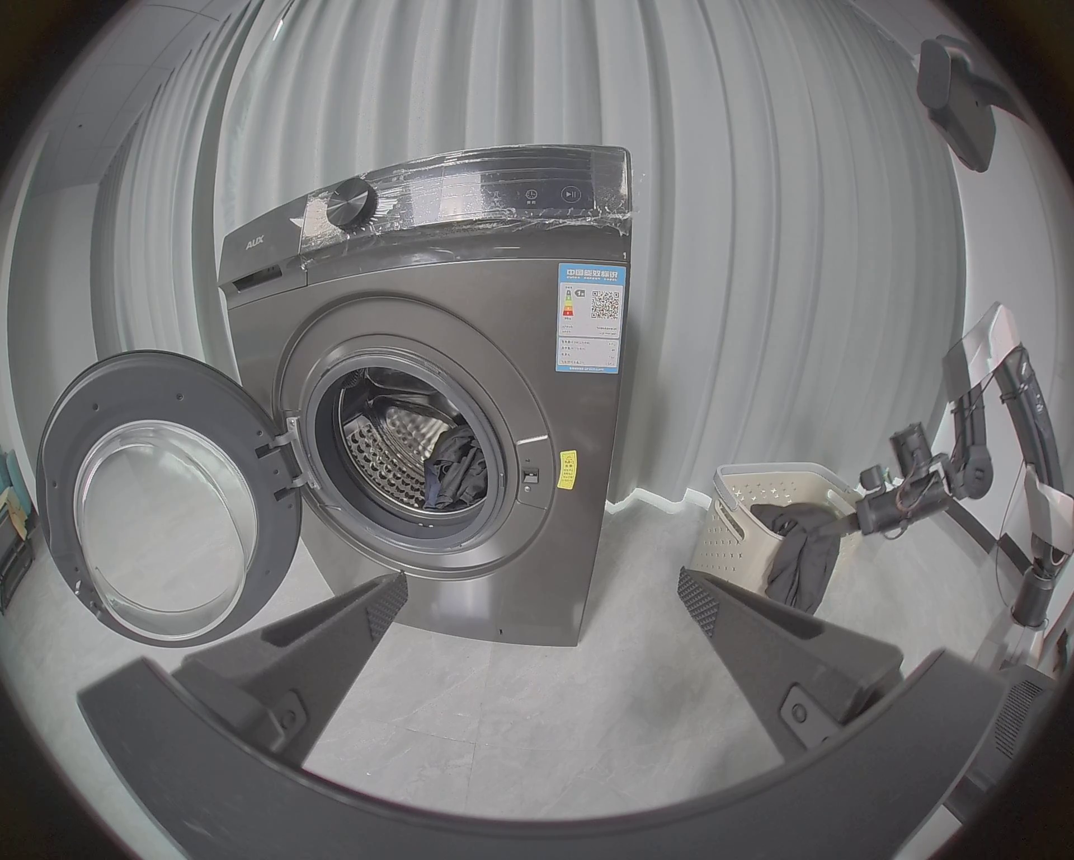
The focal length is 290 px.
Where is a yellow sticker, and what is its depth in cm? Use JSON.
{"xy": [569, 469], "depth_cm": 34.9}
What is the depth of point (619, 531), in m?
0.91
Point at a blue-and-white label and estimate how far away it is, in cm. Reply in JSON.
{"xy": [590, 318], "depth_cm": 27.7}
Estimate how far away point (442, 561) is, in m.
0.45
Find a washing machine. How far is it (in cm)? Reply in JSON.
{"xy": [447, 282], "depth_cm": 27.2}
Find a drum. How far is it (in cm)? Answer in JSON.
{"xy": [386, 447], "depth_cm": 69.5}
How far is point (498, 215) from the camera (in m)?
0.23
